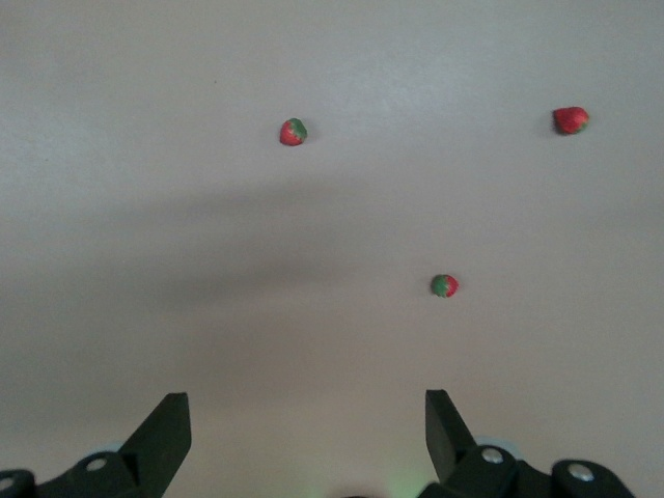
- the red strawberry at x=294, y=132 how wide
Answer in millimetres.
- about 32 mm
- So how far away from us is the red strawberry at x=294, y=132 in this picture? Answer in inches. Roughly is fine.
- about 19 in
